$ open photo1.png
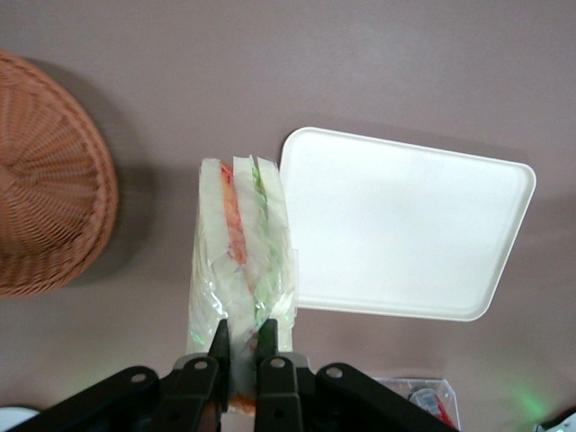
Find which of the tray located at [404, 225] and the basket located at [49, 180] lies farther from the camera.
tray
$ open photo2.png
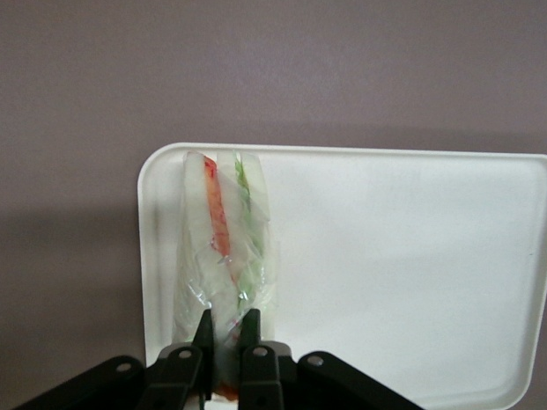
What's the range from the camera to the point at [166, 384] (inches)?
3.7
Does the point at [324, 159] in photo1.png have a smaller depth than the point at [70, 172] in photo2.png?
no
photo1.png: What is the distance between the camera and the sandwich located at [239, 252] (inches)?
6.2
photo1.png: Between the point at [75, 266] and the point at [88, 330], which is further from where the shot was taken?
point at [88, 330]
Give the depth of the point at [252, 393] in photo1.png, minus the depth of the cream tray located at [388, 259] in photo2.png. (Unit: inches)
-7.0
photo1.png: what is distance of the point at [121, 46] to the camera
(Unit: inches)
16.2
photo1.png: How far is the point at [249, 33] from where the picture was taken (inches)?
16.6
